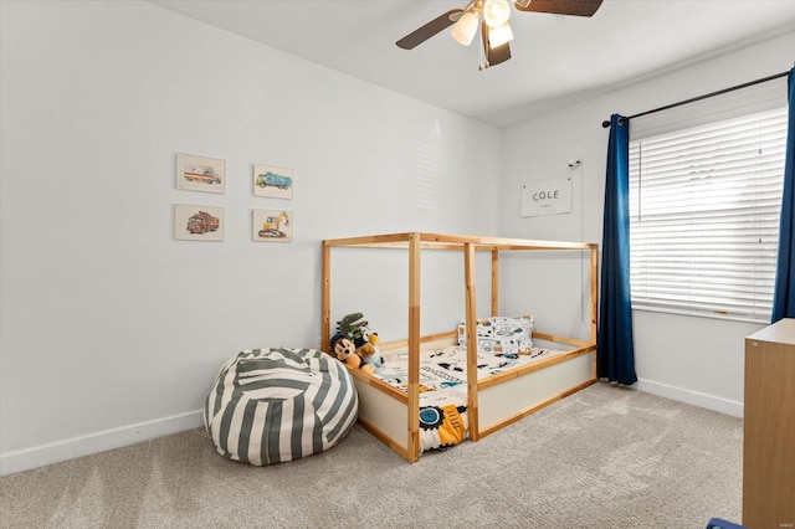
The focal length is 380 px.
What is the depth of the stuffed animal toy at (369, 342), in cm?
258.8
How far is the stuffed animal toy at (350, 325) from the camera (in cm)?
258.4
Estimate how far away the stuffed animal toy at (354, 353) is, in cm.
248.1
